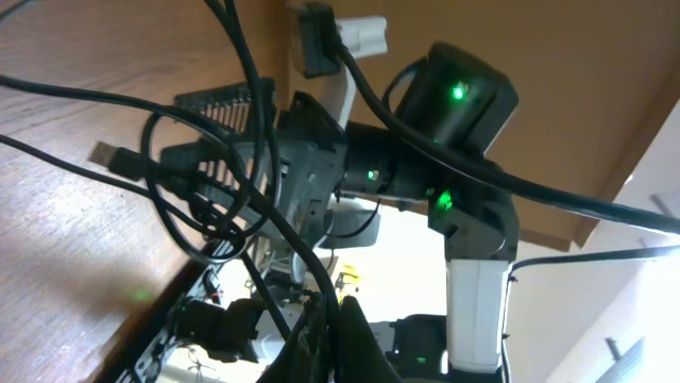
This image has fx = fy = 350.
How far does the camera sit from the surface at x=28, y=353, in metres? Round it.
0.33 m
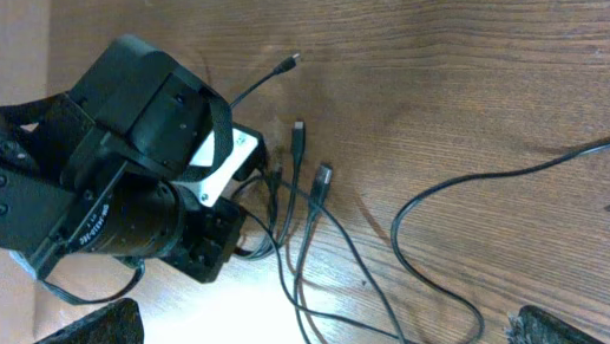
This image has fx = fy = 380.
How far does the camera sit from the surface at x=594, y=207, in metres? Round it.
0.21 m
